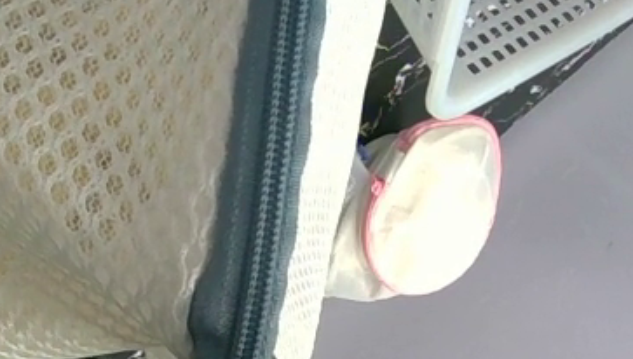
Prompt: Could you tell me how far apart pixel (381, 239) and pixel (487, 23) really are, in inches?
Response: 7.6 inches

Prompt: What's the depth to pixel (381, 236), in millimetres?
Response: 612 millimetres

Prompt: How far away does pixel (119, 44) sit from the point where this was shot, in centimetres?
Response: 11.3 centimetres

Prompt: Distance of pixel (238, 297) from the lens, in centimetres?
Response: 10.1 centimetres

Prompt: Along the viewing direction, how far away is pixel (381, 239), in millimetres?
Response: 613 millimetres

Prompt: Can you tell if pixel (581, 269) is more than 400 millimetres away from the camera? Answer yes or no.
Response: yes

